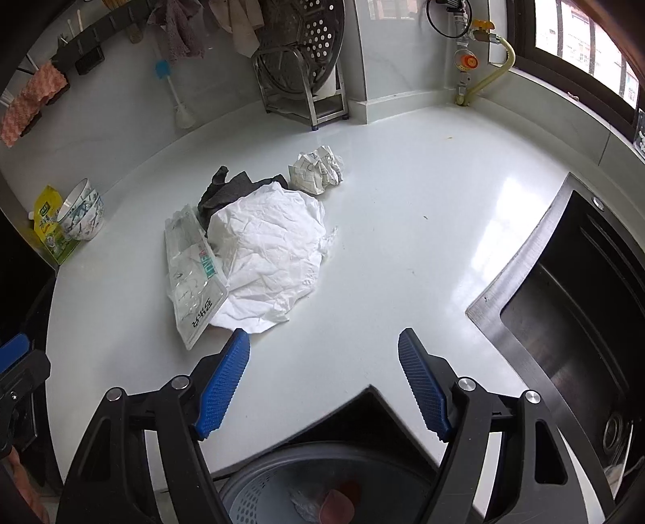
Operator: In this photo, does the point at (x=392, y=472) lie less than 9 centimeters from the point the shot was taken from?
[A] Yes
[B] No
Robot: [B] No
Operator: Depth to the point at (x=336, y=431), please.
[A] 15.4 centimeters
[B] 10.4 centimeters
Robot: [A] 15.4 centimeters
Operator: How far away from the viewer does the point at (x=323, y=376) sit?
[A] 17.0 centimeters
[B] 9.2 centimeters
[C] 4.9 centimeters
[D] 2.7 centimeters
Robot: [A] 17.0 centimeters
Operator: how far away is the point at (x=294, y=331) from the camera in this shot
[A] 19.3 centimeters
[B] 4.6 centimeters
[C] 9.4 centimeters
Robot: [A] 19.3 centimeters
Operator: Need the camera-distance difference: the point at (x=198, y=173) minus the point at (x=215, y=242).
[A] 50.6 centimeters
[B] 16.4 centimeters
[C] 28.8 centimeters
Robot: [B] 16.4 centimeters
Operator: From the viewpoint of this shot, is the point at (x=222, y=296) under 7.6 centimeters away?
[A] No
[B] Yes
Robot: [A] No
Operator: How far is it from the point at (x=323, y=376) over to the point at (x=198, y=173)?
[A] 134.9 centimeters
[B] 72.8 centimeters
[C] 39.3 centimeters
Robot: [C] 39.3 centimeters
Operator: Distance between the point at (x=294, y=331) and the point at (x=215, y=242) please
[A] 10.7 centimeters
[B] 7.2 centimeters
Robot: [A] 10.7 centimeters
